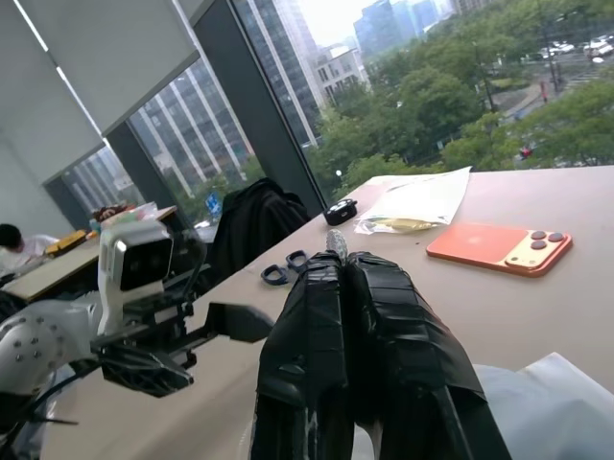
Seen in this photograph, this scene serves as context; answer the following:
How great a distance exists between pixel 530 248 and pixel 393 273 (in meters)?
0.441

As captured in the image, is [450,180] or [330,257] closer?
[330,257]

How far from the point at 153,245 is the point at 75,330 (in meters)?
0.138

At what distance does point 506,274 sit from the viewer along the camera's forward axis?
0.440m

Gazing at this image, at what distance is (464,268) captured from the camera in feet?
1.579

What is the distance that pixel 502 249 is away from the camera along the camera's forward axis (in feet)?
1.539

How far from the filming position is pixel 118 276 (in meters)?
0.276

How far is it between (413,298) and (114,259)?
256mm

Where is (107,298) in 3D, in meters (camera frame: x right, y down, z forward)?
(-0.145, 0.049, 0.281)

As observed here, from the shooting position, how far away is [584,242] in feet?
1.410

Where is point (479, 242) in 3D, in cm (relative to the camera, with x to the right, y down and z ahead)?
(23.4, 1.5, 50.4)

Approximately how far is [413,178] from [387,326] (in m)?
0.821

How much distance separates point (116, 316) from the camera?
0.937ft

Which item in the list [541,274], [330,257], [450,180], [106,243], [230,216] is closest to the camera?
[330,257]

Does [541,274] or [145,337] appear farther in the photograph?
[541,274]

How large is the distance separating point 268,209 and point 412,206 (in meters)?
0.412

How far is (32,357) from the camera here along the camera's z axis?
1.094ft

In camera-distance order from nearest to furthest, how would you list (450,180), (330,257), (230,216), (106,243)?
1. (330,257)
2. (106,243)
3. (450,180)
4. (230,216)

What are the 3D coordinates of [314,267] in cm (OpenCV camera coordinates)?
(0.3, 0.8, 8.6)

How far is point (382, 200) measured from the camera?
0.771 metres

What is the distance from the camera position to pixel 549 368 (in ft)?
1.001

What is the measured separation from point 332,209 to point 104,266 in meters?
0.562

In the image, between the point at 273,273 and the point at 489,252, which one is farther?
the point at 273,273
